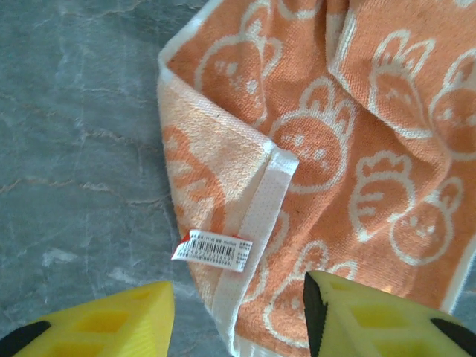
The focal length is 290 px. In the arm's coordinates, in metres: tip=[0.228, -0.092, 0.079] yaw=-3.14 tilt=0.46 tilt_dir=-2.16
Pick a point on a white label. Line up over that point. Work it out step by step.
White label: pixel (213, 248)
Spot straight below the gripper: (210, 241)
Gap right in the picture ≈ 0.001 m
Gap up in the picture ≈ -0.004 m
Picture right, in the arm's axes = (cos(yaw), sin(yaw)) = (cos(-3.14), sin(-3.14)) = (-1.000, -0.002)
Picture up, in the arm's axes = (-sin(yaw), cos(yaw)) = (0.002, -1.000)
Move = gap right · picture right + gap up · picture up = 0.001 · (-1.000, -0.002) + (-0.004) · (0.002, -1.000) = (-0.001, 0.004) m
Target = tip + move = (0.228, -0.092) + (-0.001, 0.004) = (0.227, -0.088) m
Distance to move = √((-0.001)² + 0.004²) = 0.004 m
Lined up already (within 0.02 m)? 0.004 < 0.02, so yes
